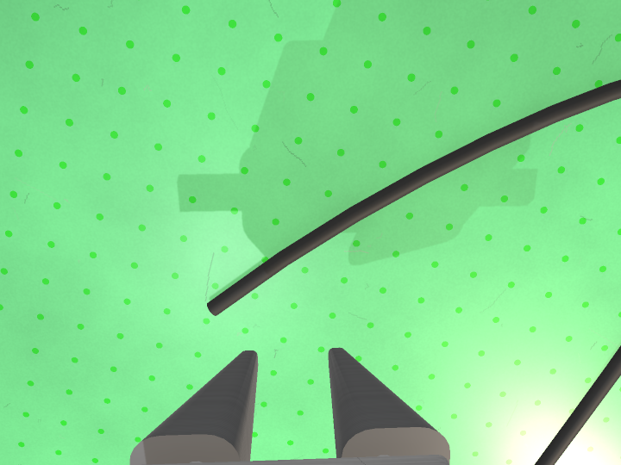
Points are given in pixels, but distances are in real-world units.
(1) What distance separates pixel x=264, y=127 from pixel x=413, y=40? No need to be exact. Use a full sentence.
Solution: Pixel x=413, y=40 lies at a distance from pixel x=264, y=127 of about 5 cm.
(2) What distance separates pixel x=178, y=108 from pixel x=89, y=210? No need to be exact. Use a full sentence.
Solution: Pixel x=89, y=210 lies at a distance from pixel x=178, y=108 of about 4 cm.
(3) What distance separates pixel x=557, y=124 from pixel x=567, y=287? No need to be exact. Use a full sentence.
Solution: Pixel x=567, y=287 lies at a distance from pixel x=557, y=124 of about 6 cm.
(4) Find the distance between pixel x=567, y=287 and the camera. No need to be exact. Use a full sentence.
Solution: The camera's distance to pixel x=567, y=287 comes out to 19 cm.
